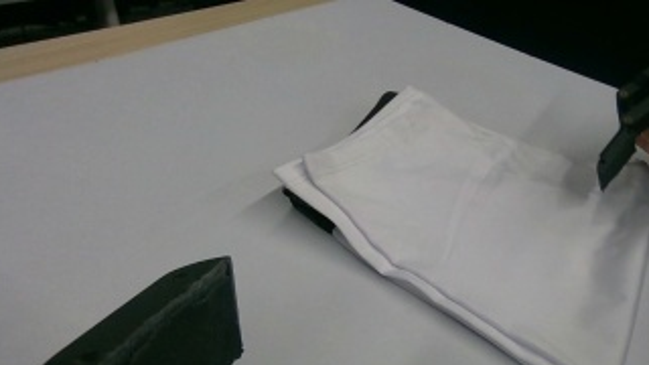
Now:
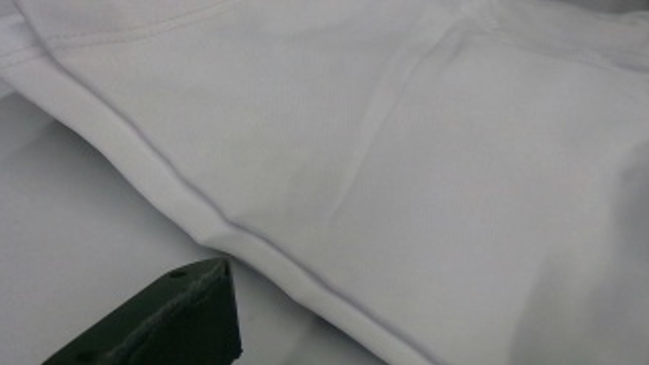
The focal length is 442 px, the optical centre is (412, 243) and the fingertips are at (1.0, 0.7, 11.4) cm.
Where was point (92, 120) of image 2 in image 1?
[330, 211]
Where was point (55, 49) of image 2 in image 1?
[314, 177]
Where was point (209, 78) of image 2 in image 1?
[372, 191]
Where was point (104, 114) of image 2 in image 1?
[335, 209]
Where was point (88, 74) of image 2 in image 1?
[326, 189]
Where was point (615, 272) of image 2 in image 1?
[592, 301]
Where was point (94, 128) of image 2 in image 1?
[330, 216]
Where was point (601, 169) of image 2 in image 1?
[581, 248]
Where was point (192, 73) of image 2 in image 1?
[363, 189]
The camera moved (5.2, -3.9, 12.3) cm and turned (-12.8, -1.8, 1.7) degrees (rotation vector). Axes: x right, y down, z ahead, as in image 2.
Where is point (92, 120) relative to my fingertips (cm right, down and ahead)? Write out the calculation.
Same point in image 1: (330, 211)
Lens distortion: small
With the camera's turn undone = (330, 211) rotated by (12.8, 1.8, -1.7) degrees = (339, 111)
Parallax in x = 339 - 92 = 247 px
Pixels from centre = 339 - 412 = -73 px
Depth = (focal length × move right - pixels from centre × move ahead) / parallax = (442 × 5.2 - (-73) × 12.3) / 247 = (2298.4 - (-897.9)) / 247 = 3196.3 / 247 = 12.9 cm
Right of the camera = (x - centre x) × depth / focal length = (92 - 412) × 12.9 / 442 = -9.3 cm
Down from the camera = (y - centre y) × depth / focal length = (120 - 243) × 12.9 / 442 = -3.6 cm
Offset = (right, down, depth) - fingertips = (-9.3, -3.6, 12.9) - (1.0, 0.7, 11.4) = (-10.3, -4.3, 1.5) cm
If I closed now, would that point be between the fingertips? no
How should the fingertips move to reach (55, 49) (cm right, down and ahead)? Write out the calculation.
Same point in image 1: (314, 177)
Lens distortion: small
With the camera's turn undone = (314, 177) rotated by (12.8, 1.8, -1.7) degrees = (320, 75)
Parallax in x = 320 - 55 = 265 px
Pixels from centre = 320 - 412 = -92 px
Depth = (focal length × move right - pixels from centre × move ahead) / parallax = (442 × 5.2 - (-92) × 12.3) / 265 = (2298.4 - (-1131.6)) / 265 = 3430 / 265 = 12.9 cm
Right of the camera = (x - centre x) × depth / focal length = (55 - 412) × 12.9 / 442 = -10.4 cm
Down from the camera = (y - centre y) × depth / focal length = (49 - 243) × 12.9 / 442 = -5.7 cm
Offset = (right, down, depth) - fingertips = (-10.4, -5.7, 12.9) - (1.0, 0.7, 11.4) = (-11.4, -6.4, 1.5) cm
If I closed now, would that point be between the fingertips? no
